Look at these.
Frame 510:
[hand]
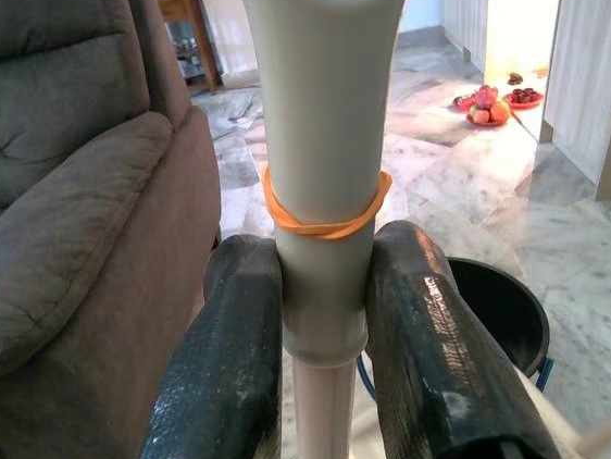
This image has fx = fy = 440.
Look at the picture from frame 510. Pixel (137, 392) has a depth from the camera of 73.8 centimetres.
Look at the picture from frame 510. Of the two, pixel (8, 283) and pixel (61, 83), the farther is pixel (61, 83).
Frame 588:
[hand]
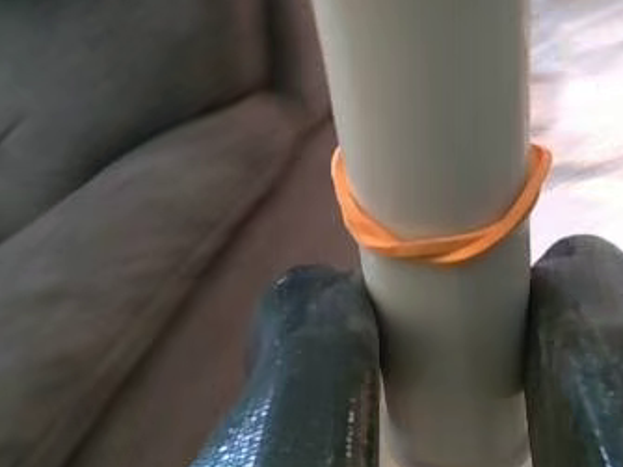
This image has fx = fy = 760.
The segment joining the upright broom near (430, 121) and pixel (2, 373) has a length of 53.1 centimetres.
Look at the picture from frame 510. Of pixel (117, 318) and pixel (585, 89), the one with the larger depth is pixel (585, 89).
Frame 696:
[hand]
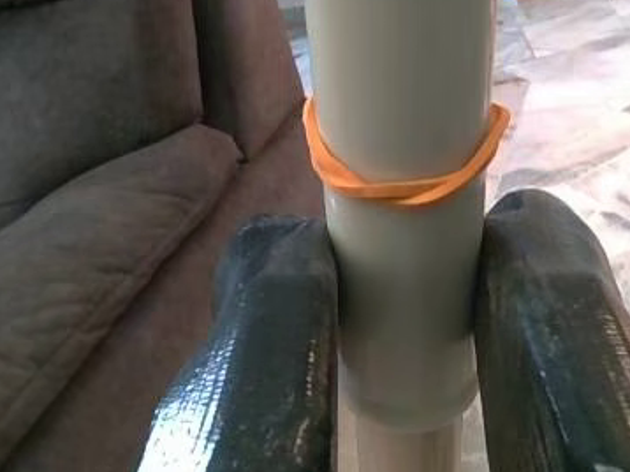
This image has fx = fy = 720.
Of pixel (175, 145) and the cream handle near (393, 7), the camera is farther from pixel (175, 145).
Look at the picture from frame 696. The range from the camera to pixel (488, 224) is 9.1 centimetres.
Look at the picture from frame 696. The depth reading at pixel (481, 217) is 8.6 centimetres.
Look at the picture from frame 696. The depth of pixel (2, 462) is 55.1 centimetres.
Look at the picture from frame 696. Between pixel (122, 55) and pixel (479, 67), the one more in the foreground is pixel (479, 67).
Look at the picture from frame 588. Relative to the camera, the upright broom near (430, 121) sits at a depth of 7.0 centimetres.
